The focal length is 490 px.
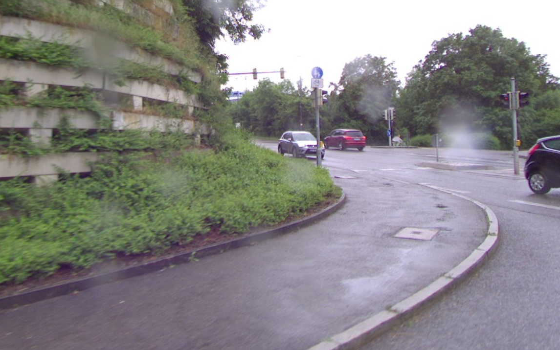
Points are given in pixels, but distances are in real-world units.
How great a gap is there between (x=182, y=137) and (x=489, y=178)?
37.4ft

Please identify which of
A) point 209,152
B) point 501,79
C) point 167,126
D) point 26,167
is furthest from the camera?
point 501,79

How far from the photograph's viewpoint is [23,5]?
592 cm

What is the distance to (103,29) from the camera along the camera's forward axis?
23.1ft

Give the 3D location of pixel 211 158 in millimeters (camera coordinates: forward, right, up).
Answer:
(8817, -1276, 296)

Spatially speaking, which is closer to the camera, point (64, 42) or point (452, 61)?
point (64, 42)

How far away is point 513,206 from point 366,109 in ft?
163

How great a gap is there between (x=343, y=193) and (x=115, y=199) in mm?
5782

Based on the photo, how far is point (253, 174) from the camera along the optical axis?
8.90 meters

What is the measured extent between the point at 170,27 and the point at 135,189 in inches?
211

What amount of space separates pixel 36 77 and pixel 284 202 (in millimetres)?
4115

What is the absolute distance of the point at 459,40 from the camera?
183 feet

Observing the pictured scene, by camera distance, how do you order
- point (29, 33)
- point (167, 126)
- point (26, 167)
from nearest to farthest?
point (26, 167) → point (29, 33) → point (167, 126)

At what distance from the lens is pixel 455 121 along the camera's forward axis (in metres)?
56.5

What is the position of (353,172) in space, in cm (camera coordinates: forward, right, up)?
(1825, 262, 12)

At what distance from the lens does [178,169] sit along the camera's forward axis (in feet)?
25.0

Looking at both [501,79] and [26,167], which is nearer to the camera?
[26,167]

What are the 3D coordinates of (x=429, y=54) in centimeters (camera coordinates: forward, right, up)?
(5599, 1659, 1306)

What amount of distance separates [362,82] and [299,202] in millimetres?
60780

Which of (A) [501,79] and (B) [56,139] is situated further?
(A) [501,79]

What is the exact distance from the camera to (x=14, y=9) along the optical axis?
19.0 ft

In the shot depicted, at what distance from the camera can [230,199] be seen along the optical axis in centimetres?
725

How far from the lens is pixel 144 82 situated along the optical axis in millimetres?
8106
